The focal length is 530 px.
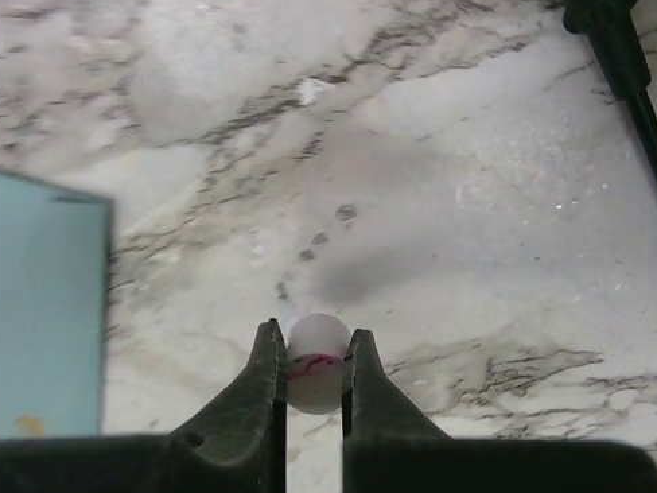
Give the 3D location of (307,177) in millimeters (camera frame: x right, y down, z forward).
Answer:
(-6, -21, 161)

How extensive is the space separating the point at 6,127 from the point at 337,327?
4.58 inches

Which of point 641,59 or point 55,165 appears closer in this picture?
point 641,59

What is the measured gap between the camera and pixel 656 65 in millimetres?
139

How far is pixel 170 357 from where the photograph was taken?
193mm

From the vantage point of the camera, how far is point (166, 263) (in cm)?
17.7

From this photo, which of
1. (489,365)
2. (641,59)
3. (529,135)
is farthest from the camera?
(489,365)

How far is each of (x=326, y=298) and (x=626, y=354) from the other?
0.346 ft

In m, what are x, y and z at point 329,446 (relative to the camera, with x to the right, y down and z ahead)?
(0.000, 0.079, 0.204)

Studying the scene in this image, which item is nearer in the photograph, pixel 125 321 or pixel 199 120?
pixel 199 120

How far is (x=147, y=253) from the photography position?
17.6 centimetres

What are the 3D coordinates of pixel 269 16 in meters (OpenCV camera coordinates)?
(-0.016, -0.061, 0.144)

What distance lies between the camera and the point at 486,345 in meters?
0.179

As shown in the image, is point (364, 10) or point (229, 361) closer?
point (364, 10)

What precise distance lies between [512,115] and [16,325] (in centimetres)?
18.1

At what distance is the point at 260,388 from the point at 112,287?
0.106m

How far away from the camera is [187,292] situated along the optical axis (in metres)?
0.181

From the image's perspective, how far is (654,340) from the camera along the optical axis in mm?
172

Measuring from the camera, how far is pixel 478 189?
15.7 centimetres

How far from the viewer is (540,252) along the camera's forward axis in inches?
6.42

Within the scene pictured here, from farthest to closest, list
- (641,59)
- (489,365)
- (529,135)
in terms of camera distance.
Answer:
(489,365) > (529,135) > (641,59)

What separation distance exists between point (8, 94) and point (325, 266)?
106 mm

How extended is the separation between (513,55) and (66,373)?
0.612 ft
